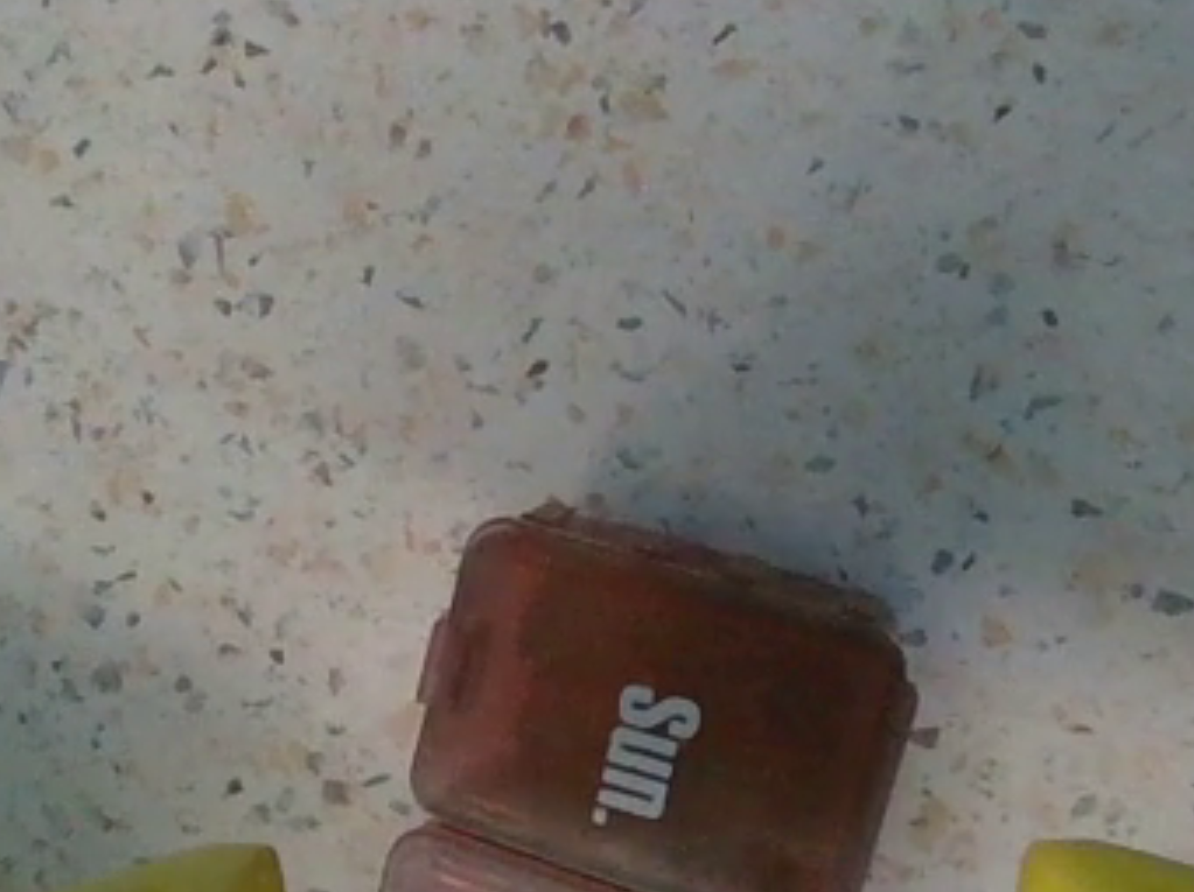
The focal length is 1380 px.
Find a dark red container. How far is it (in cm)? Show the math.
Location: (674, 718)
Edge pixels: (431, 642), (891, 788)
Size in pixels = sqrt((891 - 431)**2 + (788 - 642)**2) = 483 px
Physical size ~ 4.1 cm
Distance = focal length * physical size / size in pixels = 1380 * 4.1 / 483 = 11.7 cm
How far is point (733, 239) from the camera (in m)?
0.135
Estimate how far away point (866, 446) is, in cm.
13.3
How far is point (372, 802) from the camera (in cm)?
14.5
